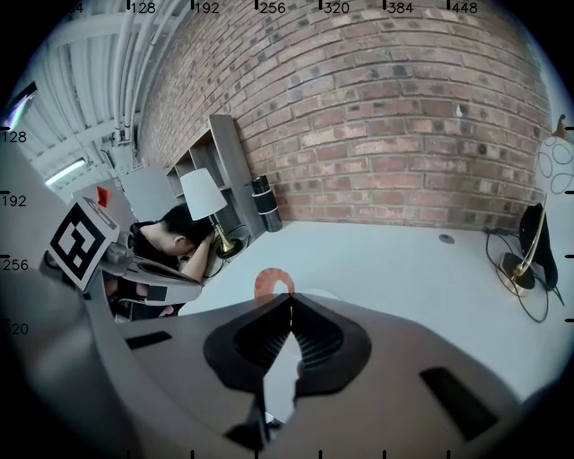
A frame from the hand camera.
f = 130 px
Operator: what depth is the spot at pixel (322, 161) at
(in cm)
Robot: The spot at pixel (322, 161) sits about 45.6 cm away.
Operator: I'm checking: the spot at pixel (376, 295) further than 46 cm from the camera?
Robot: no
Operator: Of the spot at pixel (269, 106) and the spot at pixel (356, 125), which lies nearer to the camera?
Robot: Should be the spot at pixel (356, 125).
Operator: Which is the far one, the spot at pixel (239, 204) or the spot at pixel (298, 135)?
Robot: The spot at pixel (239, 204) is deeper.
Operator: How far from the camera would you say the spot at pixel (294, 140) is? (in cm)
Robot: Estimated at 45.9 cm.
